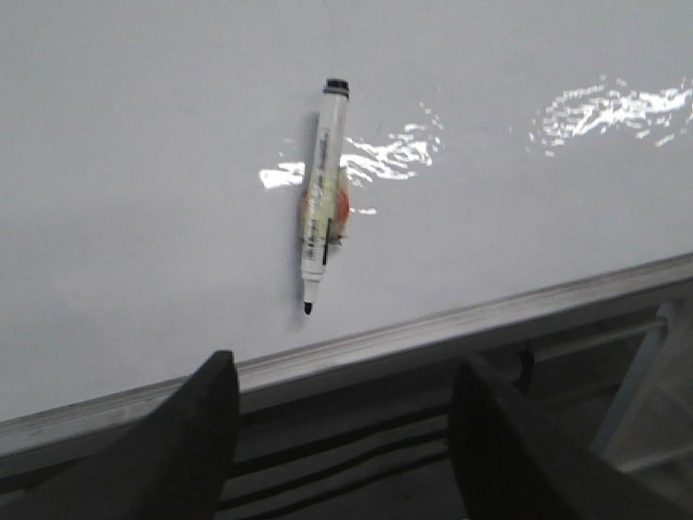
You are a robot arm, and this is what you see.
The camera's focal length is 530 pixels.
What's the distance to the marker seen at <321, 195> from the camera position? 30.0 cm
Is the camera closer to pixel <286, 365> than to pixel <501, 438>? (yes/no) no
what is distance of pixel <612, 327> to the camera 47.6 cm
